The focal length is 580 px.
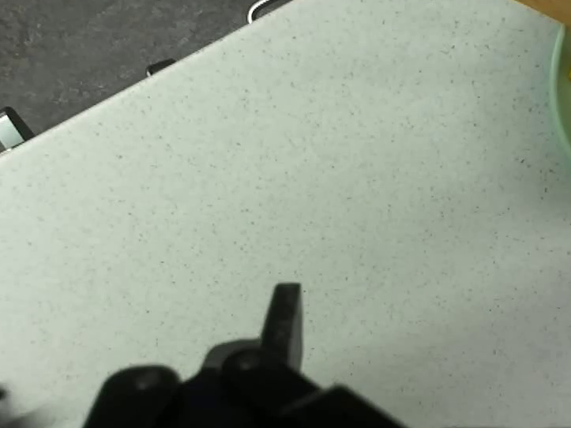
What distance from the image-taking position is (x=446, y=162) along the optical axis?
409 mm

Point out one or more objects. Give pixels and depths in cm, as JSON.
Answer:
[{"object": "table", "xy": [309, 178], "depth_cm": 42.1}]

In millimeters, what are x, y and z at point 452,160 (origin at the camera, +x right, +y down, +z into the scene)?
(121, -38, 408)

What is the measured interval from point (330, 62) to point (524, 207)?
0.178 meters

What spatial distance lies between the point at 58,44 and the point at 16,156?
1.032 meters

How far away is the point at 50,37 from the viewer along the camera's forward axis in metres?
1.356

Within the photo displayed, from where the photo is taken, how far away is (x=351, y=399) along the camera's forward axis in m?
0.095

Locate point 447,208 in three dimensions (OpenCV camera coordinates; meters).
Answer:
(0.120, -0.004, 0.421)

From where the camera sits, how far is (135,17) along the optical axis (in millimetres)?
1299

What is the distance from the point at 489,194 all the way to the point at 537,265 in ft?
0.242

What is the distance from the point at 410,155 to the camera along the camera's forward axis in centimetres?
40.9

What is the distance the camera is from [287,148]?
0.415 m

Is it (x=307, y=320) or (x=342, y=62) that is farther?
(x=307, y=320)

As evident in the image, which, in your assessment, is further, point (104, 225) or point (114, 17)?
point (114, 17)

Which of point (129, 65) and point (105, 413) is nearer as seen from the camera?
point (105, 413)

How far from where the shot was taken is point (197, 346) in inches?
18.91

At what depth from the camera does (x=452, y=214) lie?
1.385 feet

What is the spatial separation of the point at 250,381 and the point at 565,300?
16.02 inches
